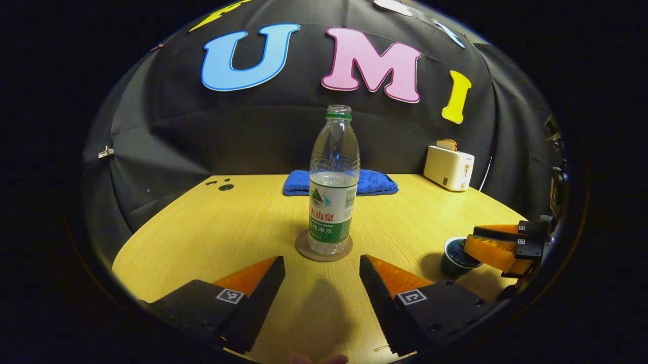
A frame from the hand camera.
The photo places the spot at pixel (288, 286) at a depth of 0.171 m.
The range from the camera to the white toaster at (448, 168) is 0.477 m.
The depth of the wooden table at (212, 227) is 0.267 m.
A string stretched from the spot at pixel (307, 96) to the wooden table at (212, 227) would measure 0.448 m.
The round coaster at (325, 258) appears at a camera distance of 0.225 m.
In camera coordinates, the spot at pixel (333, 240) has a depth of 0.217 m.
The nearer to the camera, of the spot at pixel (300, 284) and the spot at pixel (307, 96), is the spot at pixel (300, 284).
